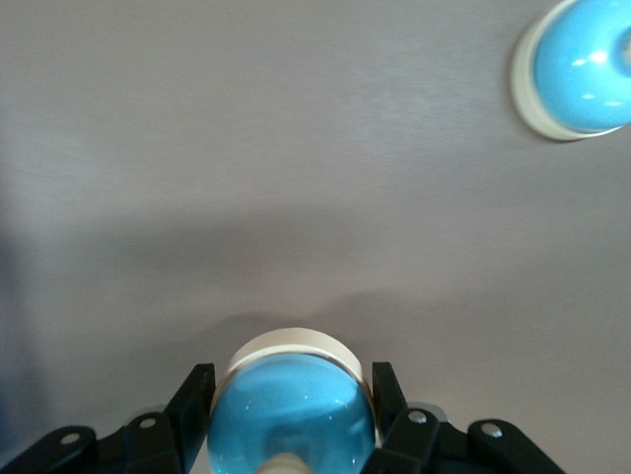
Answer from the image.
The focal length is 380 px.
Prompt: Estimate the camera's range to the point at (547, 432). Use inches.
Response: Roughly 8.5 in from the viewpoint.

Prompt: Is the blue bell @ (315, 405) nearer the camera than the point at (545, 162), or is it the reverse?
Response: The blue bell @ (315, 405) sits closer.

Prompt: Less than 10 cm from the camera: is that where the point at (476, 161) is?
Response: No.

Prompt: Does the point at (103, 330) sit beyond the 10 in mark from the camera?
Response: No.

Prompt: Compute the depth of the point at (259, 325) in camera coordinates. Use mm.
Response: It's about 200 mm away.

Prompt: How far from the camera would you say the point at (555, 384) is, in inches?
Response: I'd estimate 8.3 in.

